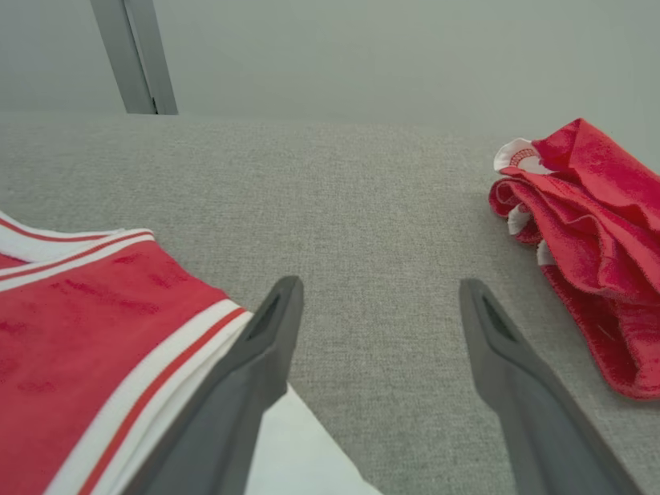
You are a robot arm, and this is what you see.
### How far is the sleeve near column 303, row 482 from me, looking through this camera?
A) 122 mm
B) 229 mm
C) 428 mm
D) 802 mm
A)

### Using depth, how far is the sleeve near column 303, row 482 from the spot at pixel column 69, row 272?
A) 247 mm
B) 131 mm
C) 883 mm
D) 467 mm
B)

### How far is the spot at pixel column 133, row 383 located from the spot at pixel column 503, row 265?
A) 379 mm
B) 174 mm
B)

